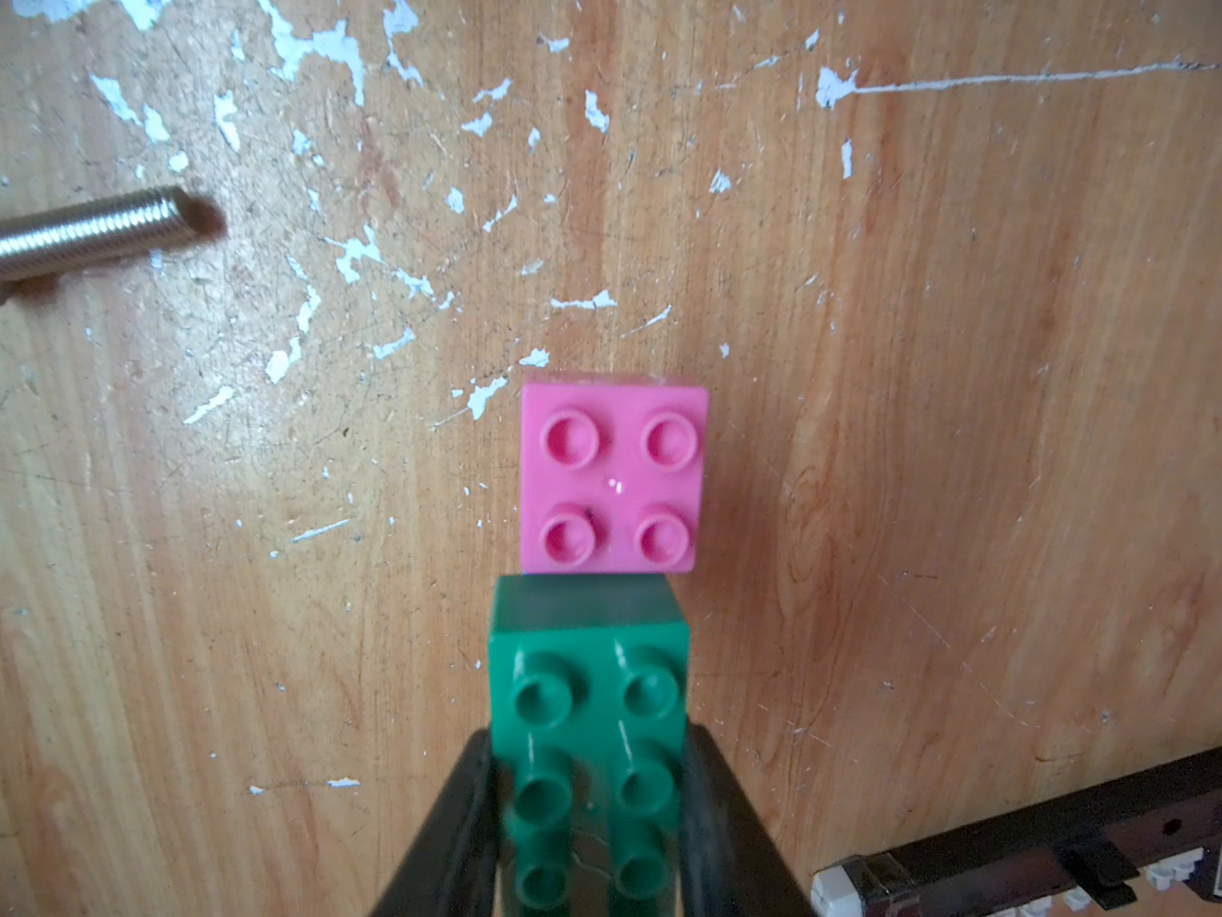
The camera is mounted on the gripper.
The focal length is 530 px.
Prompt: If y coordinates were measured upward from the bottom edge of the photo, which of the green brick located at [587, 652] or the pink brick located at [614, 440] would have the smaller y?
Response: the green brick

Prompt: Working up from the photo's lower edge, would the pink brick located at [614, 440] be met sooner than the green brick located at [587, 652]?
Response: no

